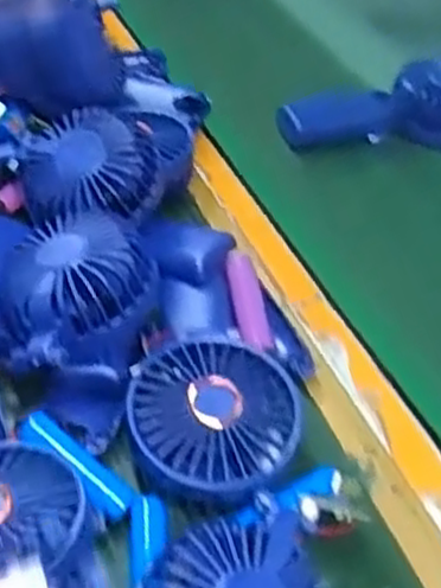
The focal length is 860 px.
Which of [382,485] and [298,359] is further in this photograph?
[298,359]

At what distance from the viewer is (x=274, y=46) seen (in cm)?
98.2

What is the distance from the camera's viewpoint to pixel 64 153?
54.6cm

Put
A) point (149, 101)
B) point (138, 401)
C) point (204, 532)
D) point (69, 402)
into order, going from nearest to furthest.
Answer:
1. point (204, 532)
2. point (138, 401)
3. point (69, 402)
4. point (149, 101)

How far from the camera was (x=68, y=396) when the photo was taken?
0.484 metres

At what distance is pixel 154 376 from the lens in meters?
0.454

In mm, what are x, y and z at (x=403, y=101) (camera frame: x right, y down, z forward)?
(151, -160, 714)

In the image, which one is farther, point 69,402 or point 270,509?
point 69,402

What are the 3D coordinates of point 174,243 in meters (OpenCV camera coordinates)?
(-0.030, -0.033, 0.553)

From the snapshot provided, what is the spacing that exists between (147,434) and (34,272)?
0.110 meters

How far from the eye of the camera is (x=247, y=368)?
0.467m

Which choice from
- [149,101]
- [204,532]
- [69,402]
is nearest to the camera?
[204,532]

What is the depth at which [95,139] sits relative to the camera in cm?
54.6

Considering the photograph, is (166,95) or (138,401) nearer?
(138,401)

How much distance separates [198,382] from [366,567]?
0.383 ft

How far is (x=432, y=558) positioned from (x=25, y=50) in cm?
45.2

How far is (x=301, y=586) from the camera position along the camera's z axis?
1.249 feet

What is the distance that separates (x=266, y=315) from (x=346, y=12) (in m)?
0.527

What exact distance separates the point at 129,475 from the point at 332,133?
13.84 inches

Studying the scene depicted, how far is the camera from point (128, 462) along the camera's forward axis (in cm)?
46.7

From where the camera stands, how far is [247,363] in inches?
18.43

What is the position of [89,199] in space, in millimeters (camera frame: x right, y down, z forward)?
(-81, -59, 528)

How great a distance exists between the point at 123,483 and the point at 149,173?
0.650ft
